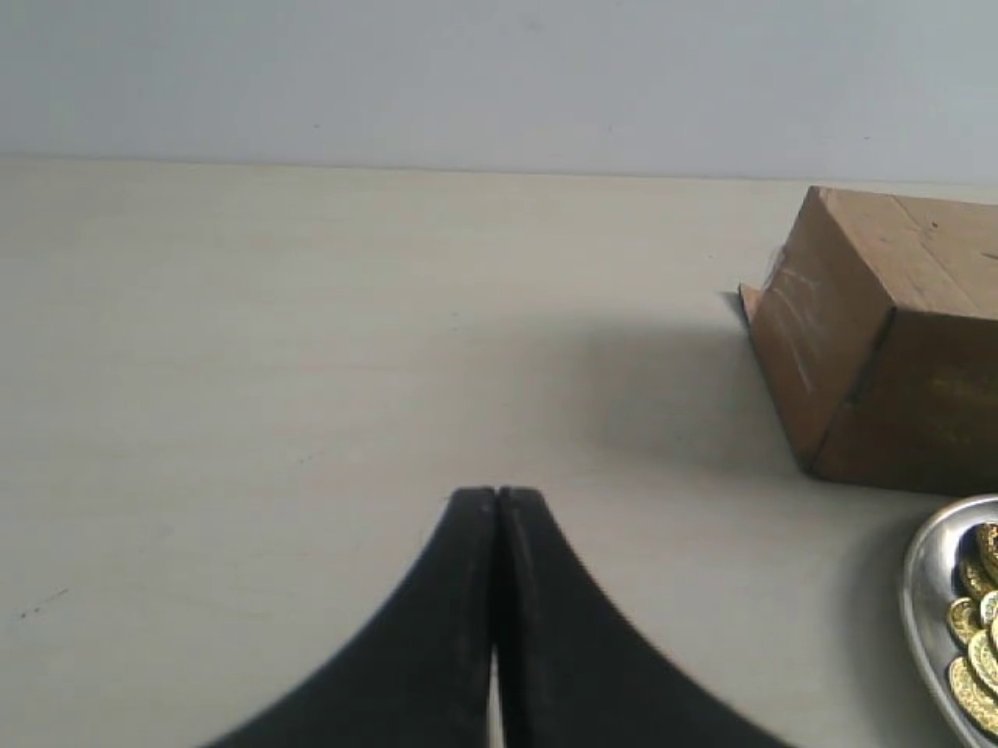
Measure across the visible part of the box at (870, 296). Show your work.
True size ~ 16.6 cm
Endpoints: (870, 194), (870, 485)
Size in pixels = 485 - 194 = 291 px
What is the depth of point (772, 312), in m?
0.47
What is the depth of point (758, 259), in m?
0.60
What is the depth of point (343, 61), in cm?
62.2
